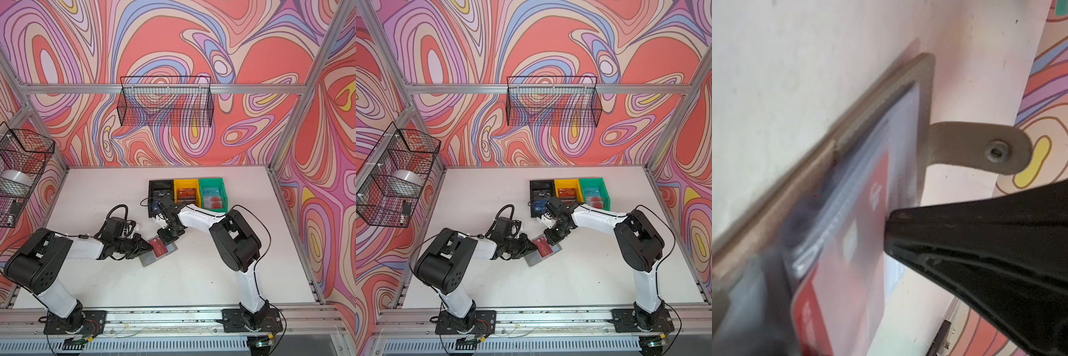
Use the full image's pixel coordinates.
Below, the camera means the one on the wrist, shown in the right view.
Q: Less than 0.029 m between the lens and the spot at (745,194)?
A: No.
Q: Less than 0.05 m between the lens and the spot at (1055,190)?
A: No.
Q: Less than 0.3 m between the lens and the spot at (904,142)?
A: Yes.
